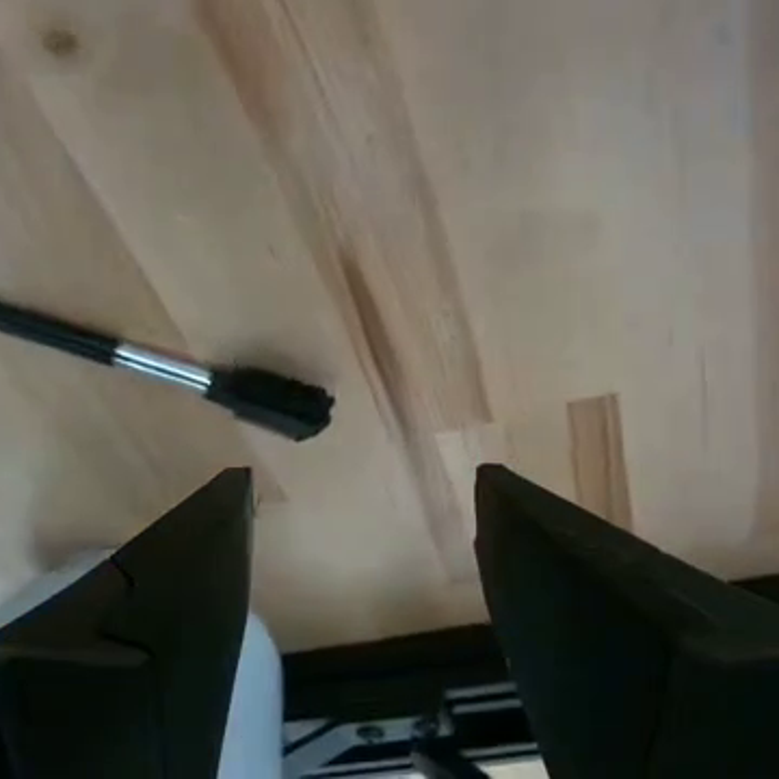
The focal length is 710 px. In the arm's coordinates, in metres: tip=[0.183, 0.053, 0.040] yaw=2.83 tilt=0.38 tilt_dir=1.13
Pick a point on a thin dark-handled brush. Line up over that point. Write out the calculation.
Thin dark-handled brush: at (284, 403)
Spot straight below the gripper: (373, 309)
Error right in the picture ≈ -0.018 m
Error up in the picture ≈ -0.019 m
Picture right, in the arm's axes = (cos(yaw), sin(yaw)) = (cos(2.83), sin(2.83)) = (-0.952, 0.307)
Picture up, in the arm's axes = (-sin(yaw), cos(yaw)) = (-0.307, -0.952)
Move = error right × picture right + error up × picture up = -0.018 × (-0.952, 0.307) + (-0.019) × (-0.307, -0.952) = (0.023, 0.013) m
New position = tip + move = (0.183, 0.053) + (0.023, 0.013) = (0.206, 0.066) m
Length of the move = √(0.023² + 0.013²) = 0.026 m
Lined up already (within 0.02 m)? 0.026 ≥ 0.02, so no
